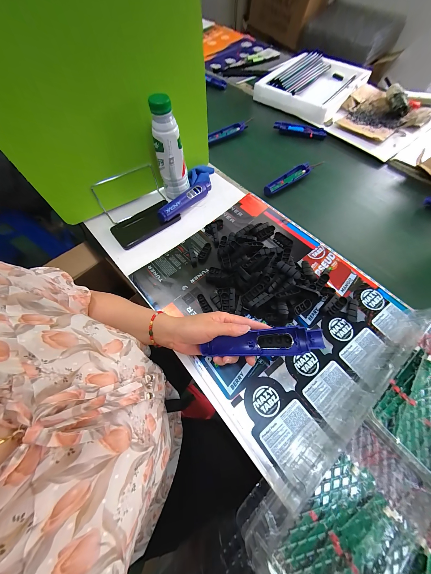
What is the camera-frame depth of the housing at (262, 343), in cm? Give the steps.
Edges: (199, 348), (323, 338)
Real size across the line of sight ≈ 18.3 cm
Size in pixels = √((323 − 199)² + (348 − 338)²) = 124 px
Focal length ≈ 200 px
Depth = focal length × real size / size in pixels = 200 × 18.3 / 124 = 29.5 cm
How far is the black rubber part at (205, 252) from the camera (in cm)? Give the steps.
Edges: (209, 243), (199, 263)
Real size across the line of sight ≈ 5.2 cm
Size in pixels = √((209 − 199)² + (263 − 243)²) = 22 px
Depth = focal length × real size / size in pixels = 200 × 5.2 / 22 = 47.3 cm
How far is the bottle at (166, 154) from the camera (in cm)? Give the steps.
Edges: (155, 93), (177, 197)
Real size across the line of sight ≈ 24.0 cm
Size in pixels = √((177 − 155)² + (197 − 93)²) = 106 px
Depth = focal length × real size / size in pixels = 200 × 24.0 / 106 = 45.3 cm
